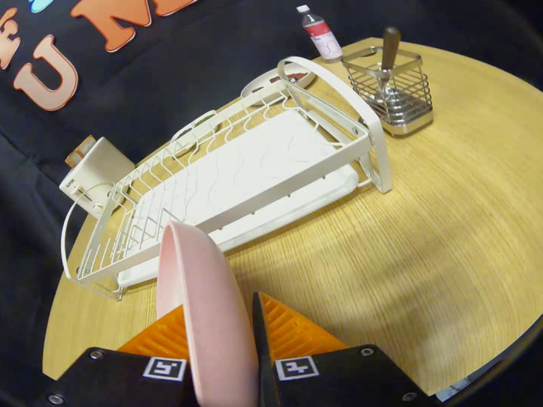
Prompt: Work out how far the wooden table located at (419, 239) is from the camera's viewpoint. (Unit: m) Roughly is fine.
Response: 0.19 m

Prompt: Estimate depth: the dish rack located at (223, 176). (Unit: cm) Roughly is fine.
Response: 38 cm

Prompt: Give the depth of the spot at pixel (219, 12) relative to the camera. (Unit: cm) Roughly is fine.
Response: 49 cm

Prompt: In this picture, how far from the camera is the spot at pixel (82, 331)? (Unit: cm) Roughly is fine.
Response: 28 cm

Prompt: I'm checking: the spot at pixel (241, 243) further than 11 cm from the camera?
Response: yes

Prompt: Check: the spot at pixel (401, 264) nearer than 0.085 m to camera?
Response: no

